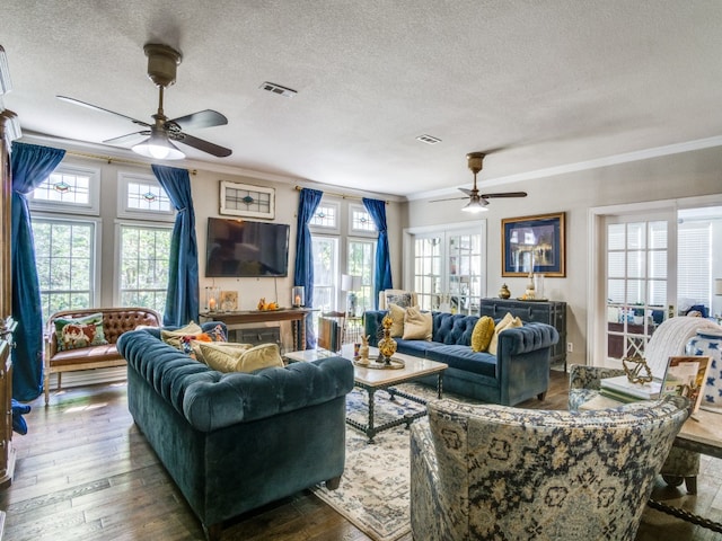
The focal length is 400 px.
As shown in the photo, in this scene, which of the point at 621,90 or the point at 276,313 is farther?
the point at 276,313

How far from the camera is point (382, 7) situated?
7.01 feet

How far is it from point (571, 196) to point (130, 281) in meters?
5.84

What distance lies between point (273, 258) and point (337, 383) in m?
4.05

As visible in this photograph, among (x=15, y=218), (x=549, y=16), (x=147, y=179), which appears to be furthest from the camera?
(x=147, y=179)

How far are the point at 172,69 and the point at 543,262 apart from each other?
5005mm

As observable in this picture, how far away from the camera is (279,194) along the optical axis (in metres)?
6.21

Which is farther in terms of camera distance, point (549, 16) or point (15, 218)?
point (15, 218)

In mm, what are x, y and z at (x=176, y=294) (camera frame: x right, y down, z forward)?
(-2355, 310, 5082)

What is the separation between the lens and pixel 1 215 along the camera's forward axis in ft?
9.60

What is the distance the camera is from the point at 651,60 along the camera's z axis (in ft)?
8.64

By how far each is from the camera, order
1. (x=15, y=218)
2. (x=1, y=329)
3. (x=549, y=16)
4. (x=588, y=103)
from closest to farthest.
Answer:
(x=549, y=16) → (x=1, y=329) → (x=588, y=103) → (x=15, y=218)

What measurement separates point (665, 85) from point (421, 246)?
4.85 m

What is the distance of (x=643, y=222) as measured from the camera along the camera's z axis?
4801 millimetres

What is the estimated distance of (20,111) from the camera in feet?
12.1

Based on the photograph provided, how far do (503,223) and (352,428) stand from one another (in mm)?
4095

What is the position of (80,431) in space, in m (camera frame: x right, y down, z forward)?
(-2.32, 1.33, 3.29)

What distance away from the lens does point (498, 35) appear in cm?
238

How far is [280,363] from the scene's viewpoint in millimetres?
2324

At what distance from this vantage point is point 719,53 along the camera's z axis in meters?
2.55

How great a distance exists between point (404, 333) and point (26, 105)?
174 inches

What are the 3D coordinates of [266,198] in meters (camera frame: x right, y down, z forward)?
(-1.44, -1.09, 6.07)

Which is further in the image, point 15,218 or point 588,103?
point 15,218
